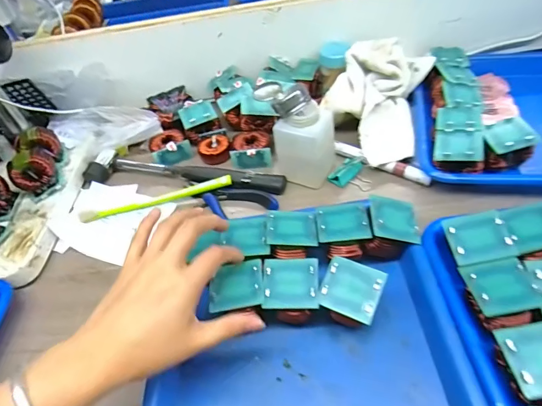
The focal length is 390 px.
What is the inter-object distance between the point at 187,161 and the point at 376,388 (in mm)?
364

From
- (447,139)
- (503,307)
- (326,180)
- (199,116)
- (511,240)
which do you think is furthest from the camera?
(199,116)

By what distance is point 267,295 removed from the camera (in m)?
0.323

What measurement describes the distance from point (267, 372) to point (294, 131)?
0.244m

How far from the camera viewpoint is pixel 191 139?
0.529 m

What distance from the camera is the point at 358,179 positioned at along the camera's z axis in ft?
1.521

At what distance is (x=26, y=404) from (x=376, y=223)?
0.283 m

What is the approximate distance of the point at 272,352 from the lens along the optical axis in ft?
1.108

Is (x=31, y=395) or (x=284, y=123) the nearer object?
(x=31, y=395)

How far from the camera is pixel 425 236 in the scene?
1.180ft

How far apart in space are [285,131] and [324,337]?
21.9 centimetres

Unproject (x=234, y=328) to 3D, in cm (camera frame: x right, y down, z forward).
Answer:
(-2.7, 9.4, 28.7)

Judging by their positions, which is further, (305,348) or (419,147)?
(419,147)

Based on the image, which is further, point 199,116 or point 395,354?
point 199,116

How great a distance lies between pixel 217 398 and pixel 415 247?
21.8 cm

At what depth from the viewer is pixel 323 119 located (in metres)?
0.420

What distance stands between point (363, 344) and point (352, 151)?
0.782 feet

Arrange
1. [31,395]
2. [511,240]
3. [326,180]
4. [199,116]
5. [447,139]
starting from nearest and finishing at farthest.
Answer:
[31,395] < [511,240] < [447,139] < [326,180] < [199,116]

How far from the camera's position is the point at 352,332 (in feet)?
1.105

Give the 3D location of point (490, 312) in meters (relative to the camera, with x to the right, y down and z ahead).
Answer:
(0.163, 0.081, 0.286)

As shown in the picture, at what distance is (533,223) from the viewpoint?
12.97 inches

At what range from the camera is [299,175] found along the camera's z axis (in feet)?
1.502

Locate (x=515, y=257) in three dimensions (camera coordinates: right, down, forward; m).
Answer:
(0.197, 0.044, 0.312)
